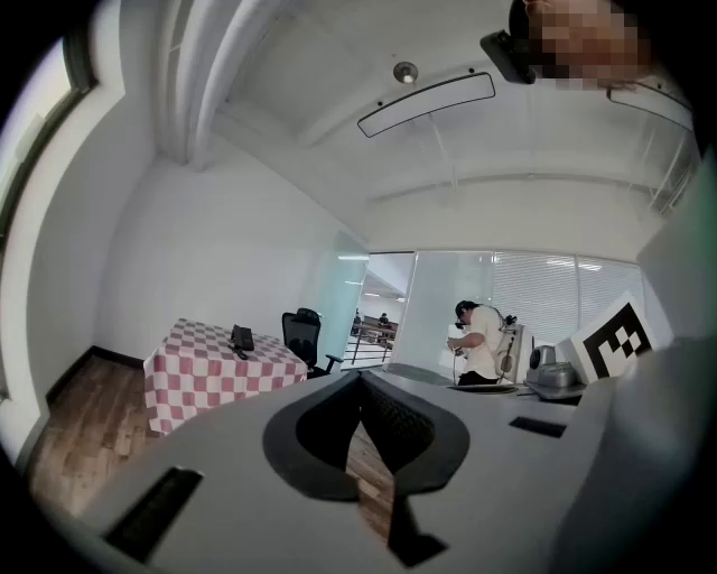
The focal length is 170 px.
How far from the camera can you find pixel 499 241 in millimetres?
1773

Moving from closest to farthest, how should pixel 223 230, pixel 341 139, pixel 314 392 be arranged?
1. pixel 314 392
2. pixel 223 230
3. pixel 341 139

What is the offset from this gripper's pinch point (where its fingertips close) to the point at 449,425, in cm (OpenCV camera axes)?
(2.6, -0.3, -6.3)

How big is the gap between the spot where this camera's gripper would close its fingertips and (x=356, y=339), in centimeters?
359.0

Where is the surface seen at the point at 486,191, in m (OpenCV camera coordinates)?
(1.928, -1.440, 1.965)

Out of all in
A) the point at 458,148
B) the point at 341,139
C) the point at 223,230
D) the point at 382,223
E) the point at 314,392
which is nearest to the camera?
the point at 314,392

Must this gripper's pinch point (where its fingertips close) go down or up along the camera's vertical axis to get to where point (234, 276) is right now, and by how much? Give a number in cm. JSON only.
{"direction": "up", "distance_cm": 17.0}

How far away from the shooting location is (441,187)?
96.33 inches

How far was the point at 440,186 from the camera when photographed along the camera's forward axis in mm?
2460

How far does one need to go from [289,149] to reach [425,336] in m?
3.189

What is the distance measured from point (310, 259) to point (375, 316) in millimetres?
2532

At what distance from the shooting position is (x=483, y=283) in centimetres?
183.6

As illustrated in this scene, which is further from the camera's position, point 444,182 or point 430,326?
point 444,182

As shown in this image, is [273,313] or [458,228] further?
[458,228]

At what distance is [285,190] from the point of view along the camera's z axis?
1.860m

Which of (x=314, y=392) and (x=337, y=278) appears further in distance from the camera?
(x=337, y=278)

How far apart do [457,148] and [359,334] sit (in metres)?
3.662

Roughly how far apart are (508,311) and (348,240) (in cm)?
245.1

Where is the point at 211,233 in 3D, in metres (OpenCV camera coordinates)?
(-1.457, -0.533, 1.331)

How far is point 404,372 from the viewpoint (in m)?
1.616

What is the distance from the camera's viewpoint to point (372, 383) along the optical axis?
0.301ft

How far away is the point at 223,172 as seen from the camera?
1297mm

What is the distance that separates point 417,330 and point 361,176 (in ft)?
8.954

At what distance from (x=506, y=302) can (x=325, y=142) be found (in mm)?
3273

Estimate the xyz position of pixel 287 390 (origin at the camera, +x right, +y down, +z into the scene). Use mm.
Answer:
(-36, 53, 75)

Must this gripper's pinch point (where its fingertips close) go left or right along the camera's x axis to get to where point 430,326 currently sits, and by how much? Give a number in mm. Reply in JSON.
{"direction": "right", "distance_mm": 962}

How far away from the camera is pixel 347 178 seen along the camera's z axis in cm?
275.1
